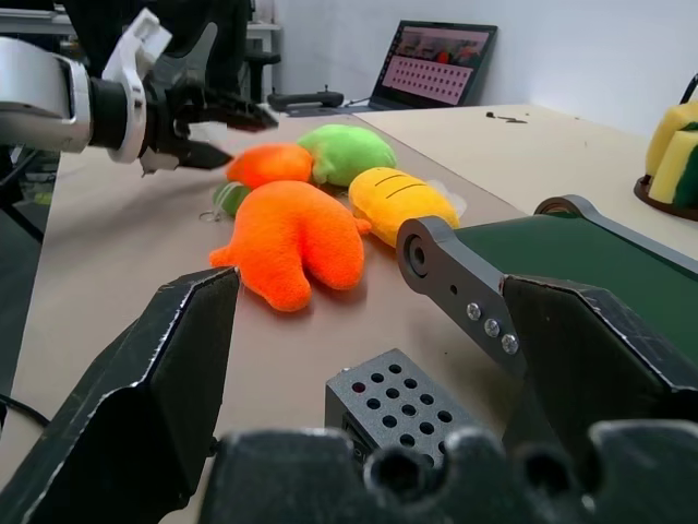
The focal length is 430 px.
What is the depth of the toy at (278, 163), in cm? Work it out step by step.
True size ≈ 8.1 cm
Endpoints: (225, 170), (313, 160)
Size in the image = sqrt((313 - 225)^2 + (170 - 160)^2) = 89 px
Distance = focal length * true size / size in the image = 430 * 8.1 / 89 = 39.1 cm
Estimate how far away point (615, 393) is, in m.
0.065
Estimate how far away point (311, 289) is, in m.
0.286
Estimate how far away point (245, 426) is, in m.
0.192
